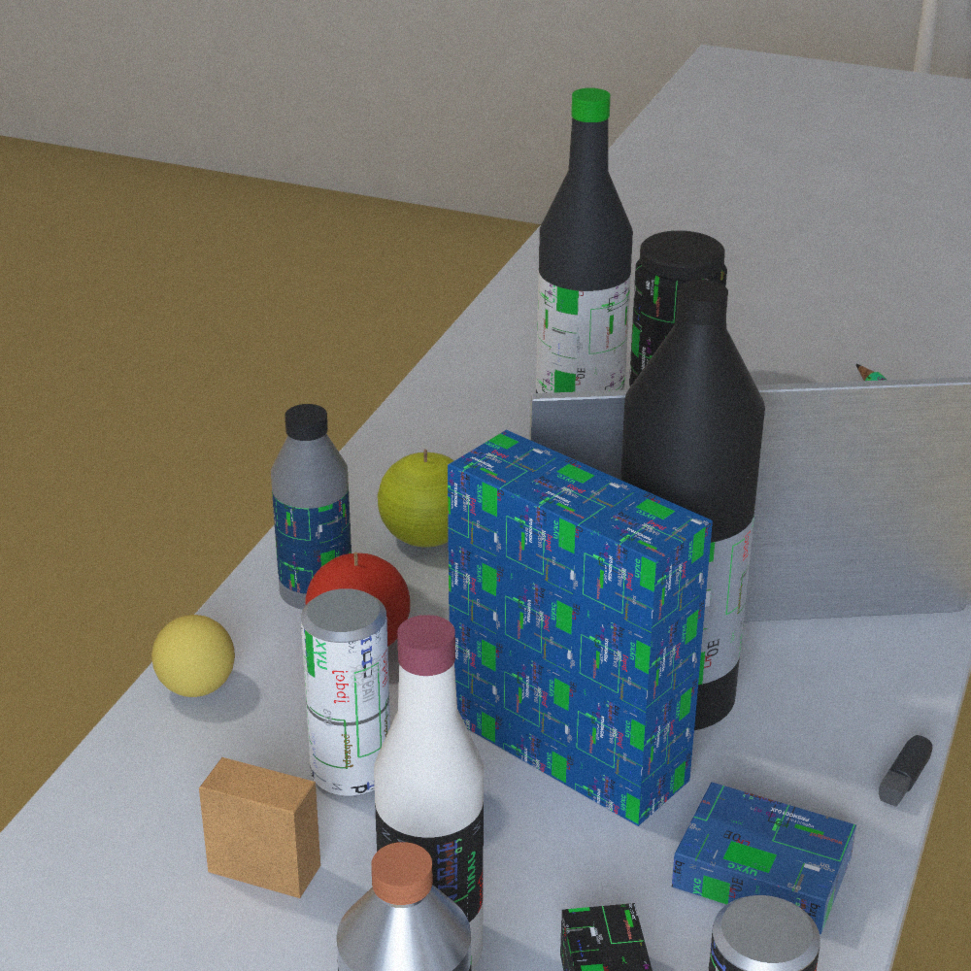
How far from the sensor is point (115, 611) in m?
2.651

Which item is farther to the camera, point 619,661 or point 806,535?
point 806,535

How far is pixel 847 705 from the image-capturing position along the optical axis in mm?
1236

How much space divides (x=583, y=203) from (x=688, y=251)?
14.8 centimetres

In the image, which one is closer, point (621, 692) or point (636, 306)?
point (621, 692)

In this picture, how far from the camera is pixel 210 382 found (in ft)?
10.611

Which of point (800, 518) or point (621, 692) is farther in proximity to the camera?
point (800, 518)

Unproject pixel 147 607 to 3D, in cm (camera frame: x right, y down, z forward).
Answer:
(-50.4, 18.2, 265.9)

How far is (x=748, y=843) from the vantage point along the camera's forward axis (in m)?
1.082

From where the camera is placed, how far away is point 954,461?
1.231 m

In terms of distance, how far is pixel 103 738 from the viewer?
3.952ft

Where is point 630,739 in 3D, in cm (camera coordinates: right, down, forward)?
(9.0, 15.7, 110.3)

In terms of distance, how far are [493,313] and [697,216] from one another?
1.047 ft

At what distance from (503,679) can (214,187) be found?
9.791 feet

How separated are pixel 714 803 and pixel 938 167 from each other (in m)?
1.152

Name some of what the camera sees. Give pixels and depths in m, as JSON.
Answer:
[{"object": "box", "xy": [763, 852], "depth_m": 1.075}]

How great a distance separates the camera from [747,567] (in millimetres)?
1171

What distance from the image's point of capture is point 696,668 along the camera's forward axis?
43.94 inches
